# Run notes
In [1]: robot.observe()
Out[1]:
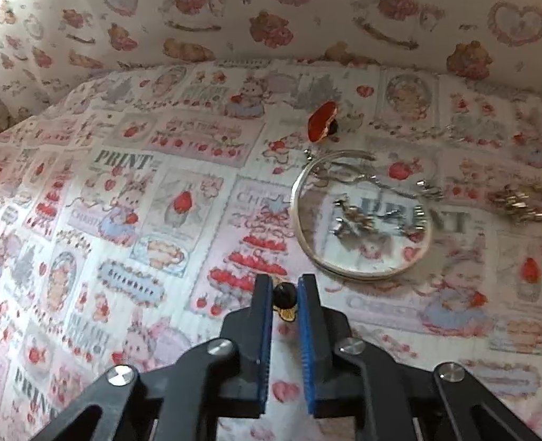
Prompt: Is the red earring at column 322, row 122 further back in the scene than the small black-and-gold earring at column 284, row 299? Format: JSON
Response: {"estimate": true}

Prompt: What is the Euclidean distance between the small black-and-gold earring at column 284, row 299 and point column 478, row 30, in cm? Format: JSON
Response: {"estimate_cm": 17.6}

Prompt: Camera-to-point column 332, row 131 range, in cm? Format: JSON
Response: {"estimate_cm": 16.9}

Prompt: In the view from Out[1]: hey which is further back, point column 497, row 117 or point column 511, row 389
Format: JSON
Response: {"estimate": "point column 497, row 117"}

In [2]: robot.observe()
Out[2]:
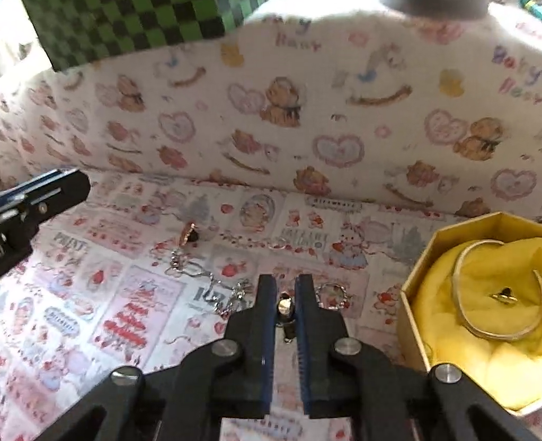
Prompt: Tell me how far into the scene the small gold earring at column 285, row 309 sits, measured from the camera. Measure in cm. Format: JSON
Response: {"estimate_cm": 11.9}

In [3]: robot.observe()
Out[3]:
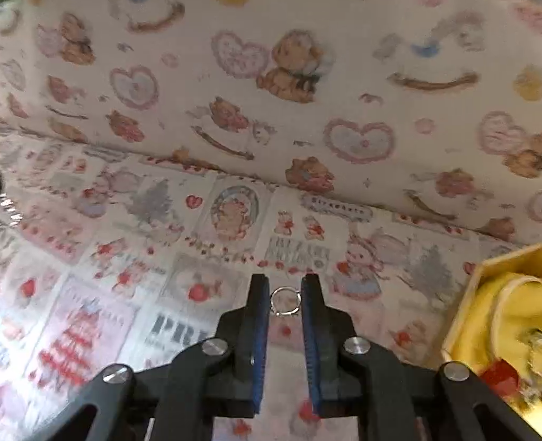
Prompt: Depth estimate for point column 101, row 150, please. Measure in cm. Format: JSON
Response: {"estimate_cm": 22.3}

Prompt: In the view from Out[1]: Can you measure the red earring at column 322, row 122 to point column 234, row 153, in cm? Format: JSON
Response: {"estimate_cm": 5.1}

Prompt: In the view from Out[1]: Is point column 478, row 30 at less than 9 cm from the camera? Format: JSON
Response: {"estimate": false}

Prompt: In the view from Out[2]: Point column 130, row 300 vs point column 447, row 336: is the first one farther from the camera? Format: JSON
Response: {"estimate": true}

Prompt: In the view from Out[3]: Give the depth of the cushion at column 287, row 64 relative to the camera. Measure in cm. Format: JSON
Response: {"estimate_cm": 13.2}

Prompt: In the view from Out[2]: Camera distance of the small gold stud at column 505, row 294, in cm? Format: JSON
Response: {"estimate_cm": 15.3}

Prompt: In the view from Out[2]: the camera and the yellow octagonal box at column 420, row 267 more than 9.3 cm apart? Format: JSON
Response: {"estimate": true}

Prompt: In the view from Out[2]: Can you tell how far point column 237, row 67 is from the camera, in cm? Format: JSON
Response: {"estimate_cm": 19.0}

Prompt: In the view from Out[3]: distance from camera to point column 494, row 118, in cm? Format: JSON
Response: {"estimate_cm": 11.8}

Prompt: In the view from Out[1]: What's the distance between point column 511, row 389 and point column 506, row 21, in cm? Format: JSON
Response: {"estimate_cm": 18.3}

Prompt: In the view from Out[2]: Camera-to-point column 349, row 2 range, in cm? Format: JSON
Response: {"estimate_cm": 15.6}

